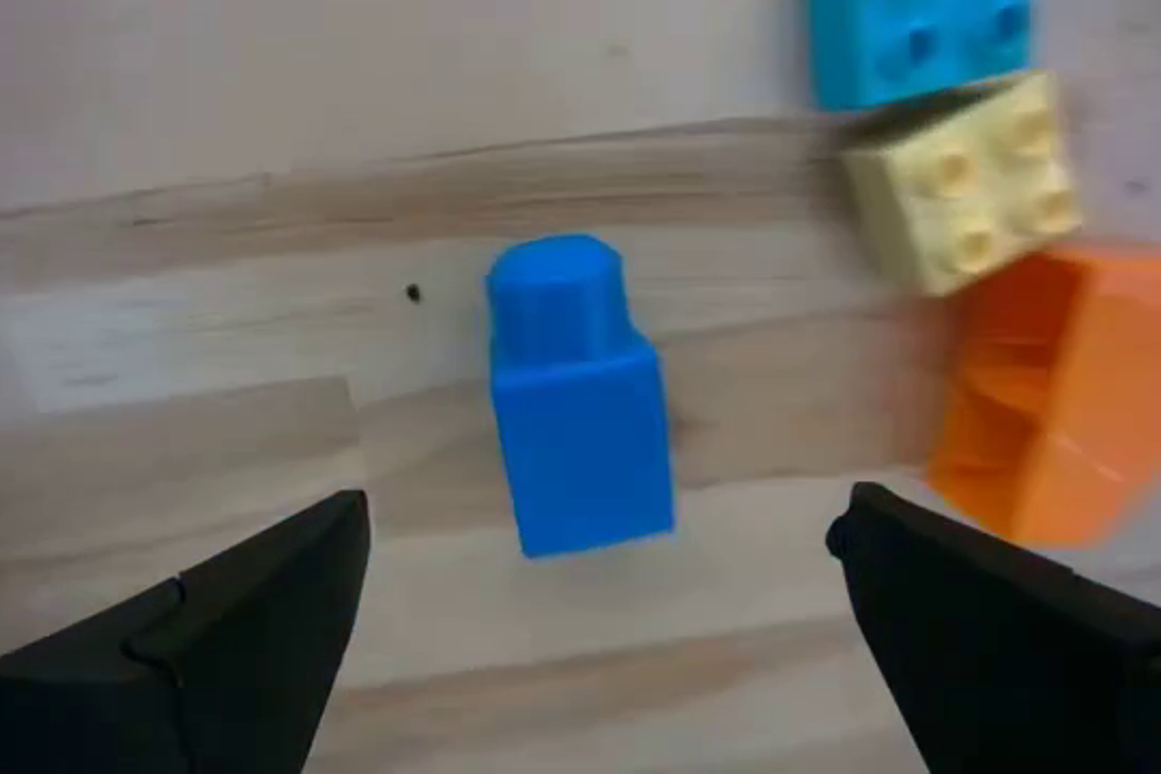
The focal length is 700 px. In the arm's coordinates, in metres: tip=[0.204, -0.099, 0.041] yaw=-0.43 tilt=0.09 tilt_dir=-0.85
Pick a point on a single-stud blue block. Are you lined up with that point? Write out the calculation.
Single-stud blue block: pixel (577, 364)
Going straight down, the gripper lands at: (584, 457)
Gap right in the picture ≈ -0.002 m
Gap up in the picture ≈ 0.018 m
Picture right, in the arm's axes = (cos(yaw), sin(yaw)) = (cos(-0.43), sin(-0.43)) = (0.909, -0.417)
Picture up, in the arm's axes = (-sin(yaw), cos(yaw)) = (0.417, 0.909)
Move = gap right · picture right + gap up · picture up = -0.002 · (0.909, -0.417) + 0.018 · (0.417, 0.909) = (0.006, 0.017) m
Target = tip + move = (0.204, -0.099) + (0.006, 0.017) = (0.210, -0.082) m
Distance to move = √(0.006² + 0.017²) = 0.018 m
Lined up (within 0.02 m)? 0.018 < 0.02, so yes
